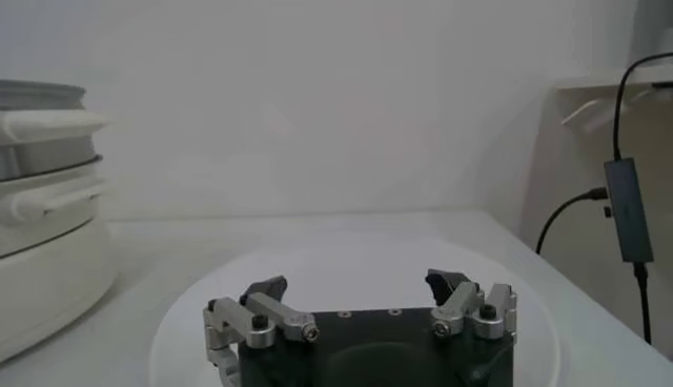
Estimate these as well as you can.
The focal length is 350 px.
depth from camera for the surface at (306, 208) about 63.9 cm
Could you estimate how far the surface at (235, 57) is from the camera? about 56.4 cm
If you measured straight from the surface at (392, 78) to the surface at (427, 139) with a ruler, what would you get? about 11.9 cm
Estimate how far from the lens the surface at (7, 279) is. about 27.2 cm
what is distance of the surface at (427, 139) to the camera about 60.3 cm
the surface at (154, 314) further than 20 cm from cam yes
